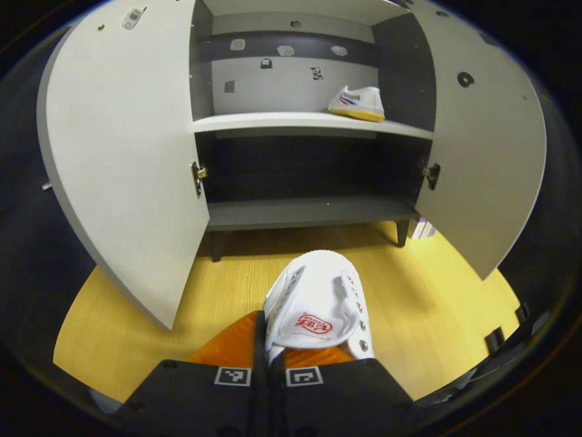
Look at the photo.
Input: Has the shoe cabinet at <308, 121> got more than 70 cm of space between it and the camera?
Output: No
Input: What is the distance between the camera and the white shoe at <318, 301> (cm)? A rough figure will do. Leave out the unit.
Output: 13
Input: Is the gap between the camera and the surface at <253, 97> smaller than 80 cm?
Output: Yes
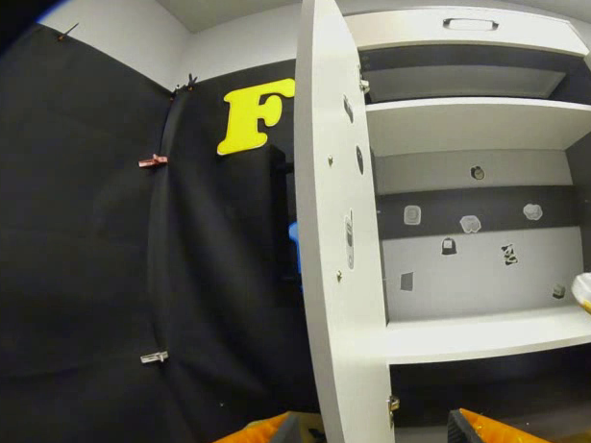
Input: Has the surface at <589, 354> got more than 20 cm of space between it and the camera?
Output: Yes
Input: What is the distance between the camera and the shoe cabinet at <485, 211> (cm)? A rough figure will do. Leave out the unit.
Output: 60
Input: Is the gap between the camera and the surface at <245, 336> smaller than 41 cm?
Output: No
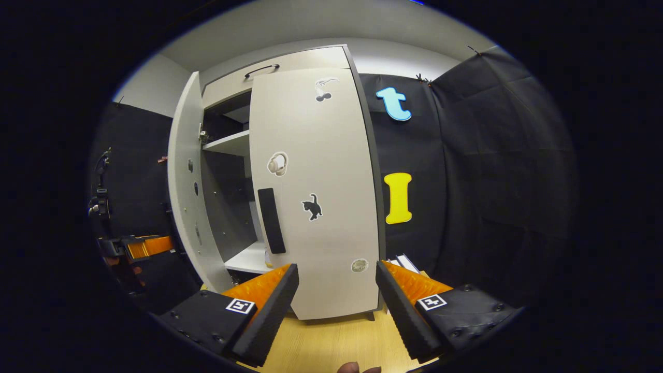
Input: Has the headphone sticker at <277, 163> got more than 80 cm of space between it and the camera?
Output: No
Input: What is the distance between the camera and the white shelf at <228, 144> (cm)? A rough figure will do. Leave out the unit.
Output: 43
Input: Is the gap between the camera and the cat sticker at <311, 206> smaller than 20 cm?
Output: No
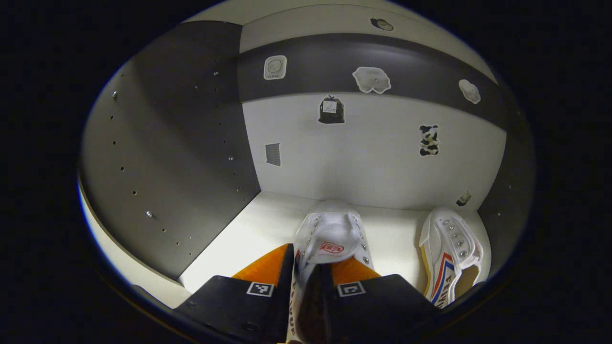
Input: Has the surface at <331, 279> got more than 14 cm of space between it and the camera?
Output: No
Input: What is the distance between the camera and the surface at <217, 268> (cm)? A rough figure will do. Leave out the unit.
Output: 15
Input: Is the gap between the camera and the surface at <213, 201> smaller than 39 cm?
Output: Yes
